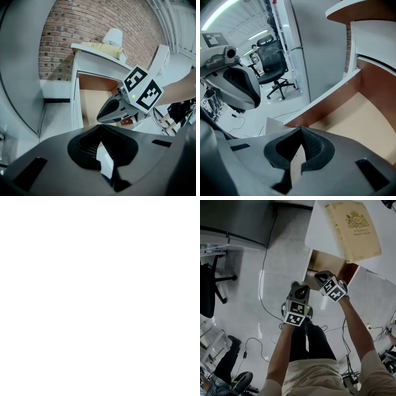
How far off is point (322, 92) from whoever took this picture?
A) 3284 millimetres
B) 1507 millimetres
C) 7155 millimetres
D) 692 millimetres
Answer: D
Tell me how far into the scene point (305, 62) sits, measured from the camera.
A) 426 millimetres
B) 231 millimetres
Answer: A
How far is point (265, 68) from me, looking through this camera?
A) 1070 millimetres
B) 494 millimetres
C) 228 millimetres
D) 2315 millimetres
Answer: A
Find the distance between point (265, 68) and point (302, 53).
A) 262 millimetres
B) 1030 millimetres
C) 520 millimetres
D) 132 millimetres
Answer: B
Looking at this photo, what's the depth of point (302, 53)?
A) 177 millimetres
B) 377 millimetres
Answer: B
Which has the lower depth value, point (301, 47) or point (320, 113)?
A) point (301, 47)
B) point (320, 113)
Answer: B
